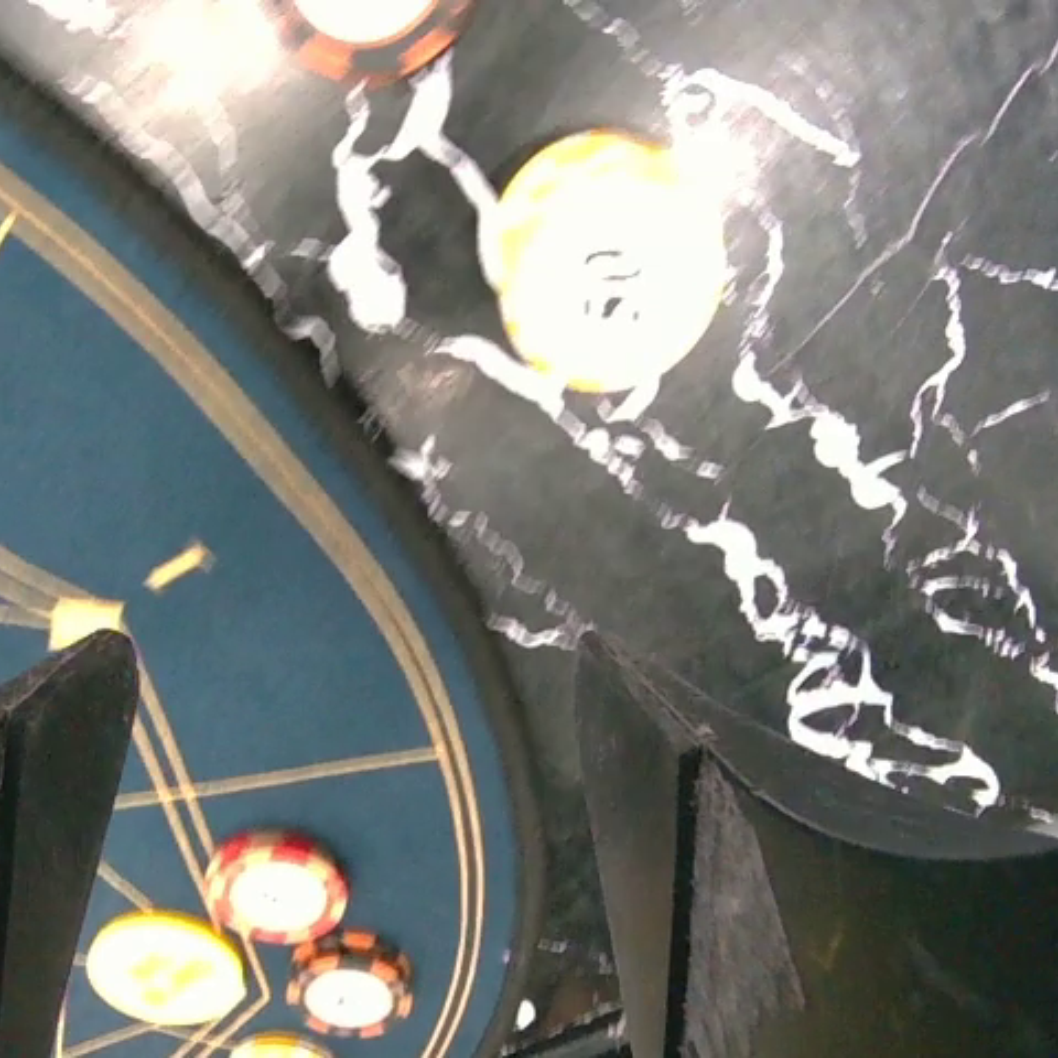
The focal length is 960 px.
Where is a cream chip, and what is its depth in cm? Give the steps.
Pixel: (611, 252)
Opposite edges: (562, 136), (648, 379)
Span in the image = √((648 − 562)² + (379 − 136)²) = 258 px
True span ≈ 4.9 cm
Depth = focal length × true span / span in the image = 960 × 4.9 / 258 = 18.2 cm
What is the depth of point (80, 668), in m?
0.12
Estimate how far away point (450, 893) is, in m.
0.29
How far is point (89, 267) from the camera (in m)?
0.19
